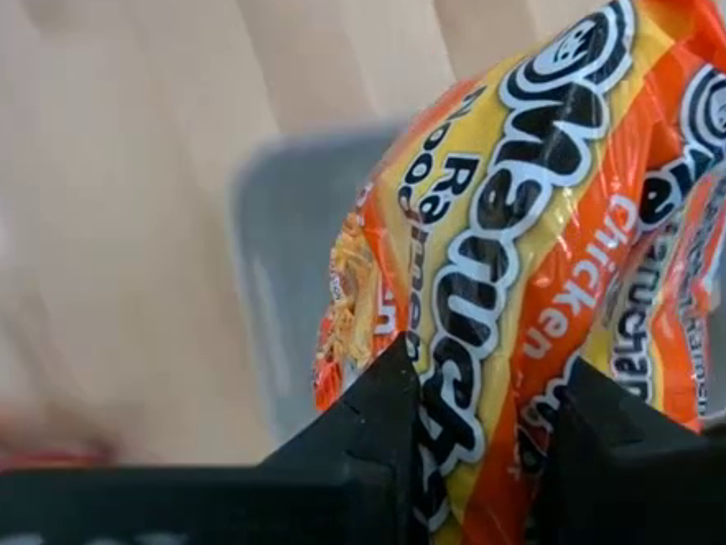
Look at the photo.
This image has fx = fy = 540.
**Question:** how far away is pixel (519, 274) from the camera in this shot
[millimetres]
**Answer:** 77 millimetres.

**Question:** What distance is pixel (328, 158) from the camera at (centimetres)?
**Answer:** 27.1 centimetres.

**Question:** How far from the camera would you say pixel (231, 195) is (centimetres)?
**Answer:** 27.2 centimetres.

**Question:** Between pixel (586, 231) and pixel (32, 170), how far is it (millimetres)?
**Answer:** 275 millimetres.

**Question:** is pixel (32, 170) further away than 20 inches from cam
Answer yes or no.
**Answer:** No.

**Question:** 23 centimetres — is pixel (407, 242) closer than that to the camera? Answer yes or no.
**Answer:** Yes.

